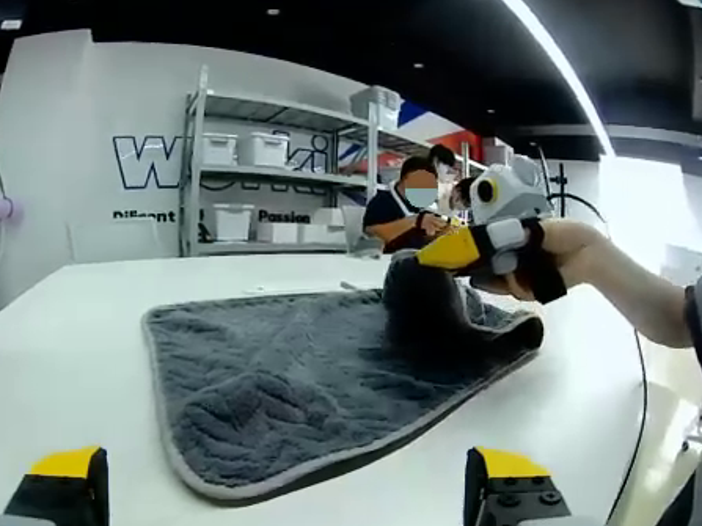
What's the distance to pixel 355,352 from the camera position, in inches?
The camera is 12.4 inches from pixel 355,352.
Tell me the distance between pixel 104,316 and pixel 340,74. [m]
It's about 4.169 metres.
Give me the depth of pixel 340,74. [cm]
Close to 372.8 centimetres.
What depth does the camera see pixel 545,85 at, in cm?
About 368.2 centimetres.
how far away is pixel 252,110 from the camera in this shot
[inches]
I'd estimate 106.4 inches.
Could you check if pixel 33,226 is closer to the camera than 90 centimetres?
No
